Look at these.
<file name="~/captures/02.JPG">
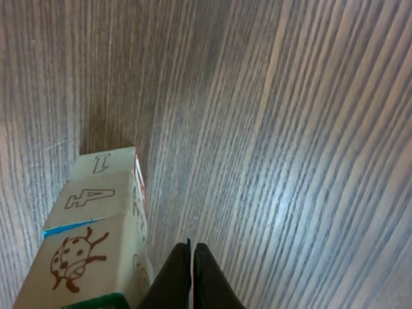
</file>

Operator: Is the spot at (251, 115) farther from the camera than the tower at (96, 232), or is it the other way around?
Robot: The spot at (251, 115)
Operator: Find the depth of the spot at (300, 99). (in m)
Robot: About 0.150m
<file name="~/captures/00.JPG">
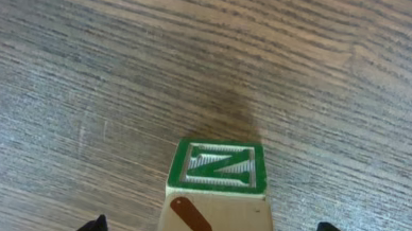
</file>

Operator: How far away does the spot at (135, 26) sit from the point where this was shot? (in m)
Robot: About 0.110m
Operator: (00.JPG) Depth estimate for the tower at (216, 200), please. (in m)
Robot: About 0.093m
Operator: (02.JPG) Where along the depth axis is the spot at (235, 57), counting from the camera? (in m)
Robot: About 0.135m
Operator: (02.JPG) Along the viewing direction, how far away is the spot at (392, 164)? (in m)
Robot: About 0.182m
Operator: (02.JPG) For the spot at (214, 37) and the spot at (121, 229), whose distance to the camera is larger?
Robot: The spot at (214, 37)
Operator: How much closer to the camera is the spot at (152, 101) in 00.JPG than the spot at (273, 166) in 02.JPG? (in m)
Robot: 0.045m
